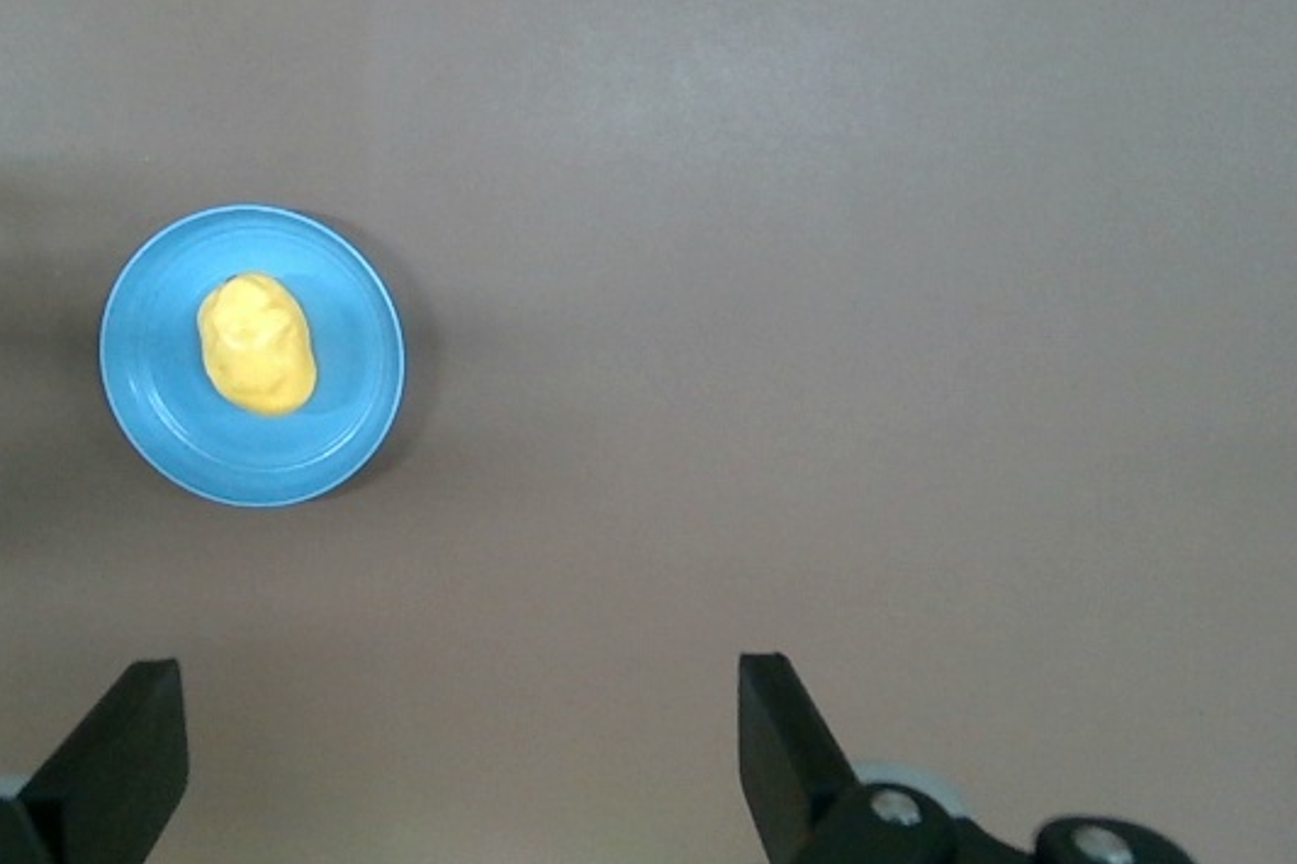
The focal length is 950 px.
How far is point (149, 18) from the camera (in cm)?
59.7
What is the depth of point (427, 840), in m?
0.679
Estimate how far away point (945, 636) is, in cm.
64.9
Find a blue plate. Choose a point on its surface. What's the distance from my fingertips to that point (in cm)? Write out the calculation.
Where the fingertips would meet: pixel (462, 673), depth ≈ 16.4 cm
Blue plate: pixel (229, 453), depth ≈ 62.9 cm
Ahead = object depth − fingertip depth = 62.9 − 16.4 = 46.5 cm
Right of the fingertips ≈ -18.6 cm
Down from the fingertips ≈ 2.3 cm
Distance = √(ahead² + right² + down²) = √(46.5² + (-18.6)² + 2.3²) = 50.1 cm
